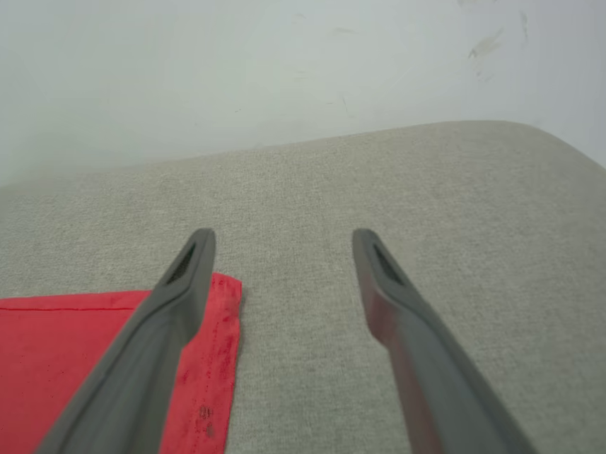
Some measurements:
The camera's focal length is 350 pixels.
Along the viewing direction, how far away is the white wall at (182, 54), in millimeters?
around 461 mm
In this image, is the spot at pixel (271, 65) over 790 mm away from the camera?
no
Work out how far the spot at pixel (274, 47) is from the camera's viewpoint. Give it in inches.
around 18.4 in
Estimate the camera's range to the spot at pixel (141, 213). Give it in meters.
around 0.290 m
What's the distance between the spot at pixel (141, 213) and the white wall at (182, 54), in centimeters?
around 28.7 cm
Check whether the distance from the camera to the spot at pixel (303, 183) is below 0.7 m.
yes
